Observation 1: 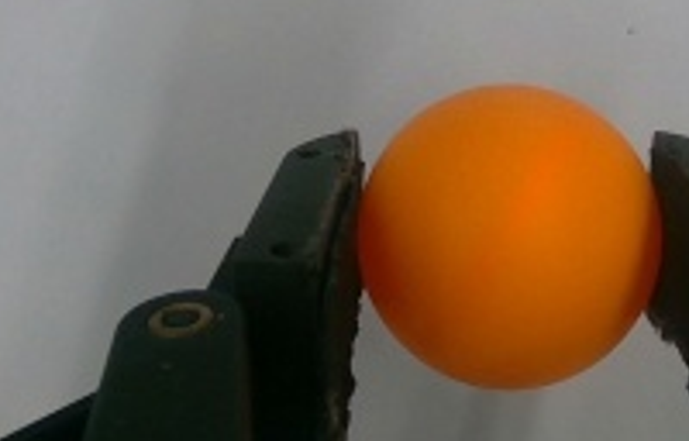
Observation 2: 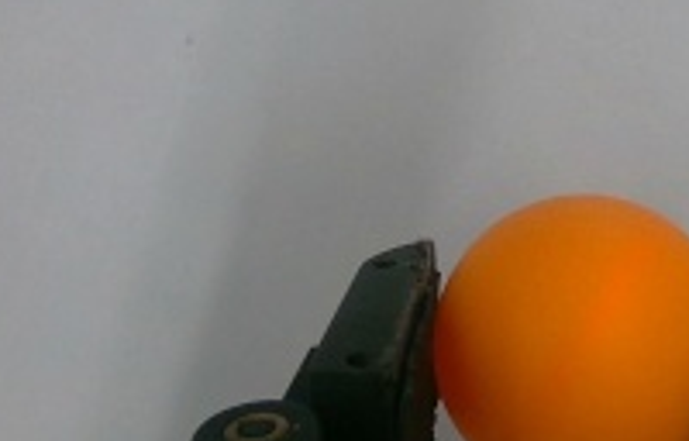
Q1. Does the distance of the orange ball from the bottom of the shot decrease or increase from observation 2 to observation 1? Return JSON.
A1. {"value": "increase"}

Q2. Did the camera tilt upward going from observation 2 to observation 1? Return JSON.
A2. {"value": "no"}

